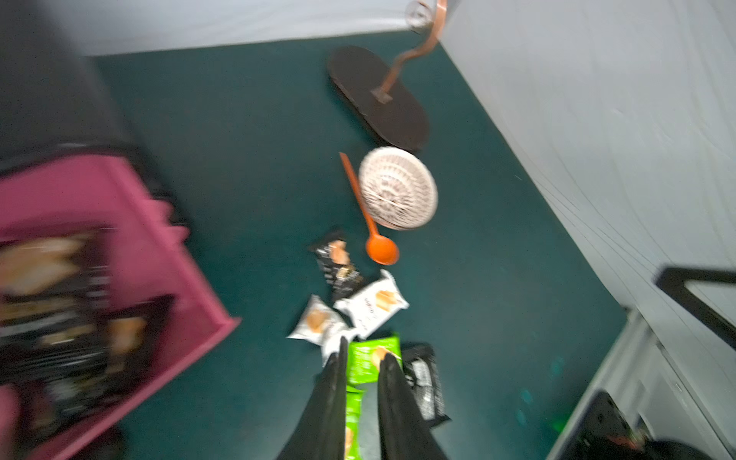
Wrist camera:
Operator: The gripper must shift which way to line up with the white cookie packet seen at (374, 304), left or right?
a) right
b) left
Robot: a
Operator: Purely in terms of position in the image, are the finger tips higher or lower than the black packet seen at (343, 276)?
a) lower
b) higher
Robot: a
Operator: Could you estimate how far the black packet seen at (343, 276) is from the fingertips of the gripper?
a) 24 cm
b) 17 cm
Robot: a
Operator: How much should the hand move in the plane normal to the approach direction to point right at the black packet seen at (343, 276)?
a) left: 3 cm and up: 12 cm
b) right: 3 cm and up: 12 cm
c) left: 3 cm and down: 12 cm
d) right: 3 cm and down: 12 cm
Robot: c
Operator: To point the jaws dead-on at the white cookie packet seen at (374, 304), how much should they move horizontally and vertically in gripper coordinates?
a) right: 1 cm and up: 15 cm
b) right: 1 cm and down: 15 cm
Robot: b
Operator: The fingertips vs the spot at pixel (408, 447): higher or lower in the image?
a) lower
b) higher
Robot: b
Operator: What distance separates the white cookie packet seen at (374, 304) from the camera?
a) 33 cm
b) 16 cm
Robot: a
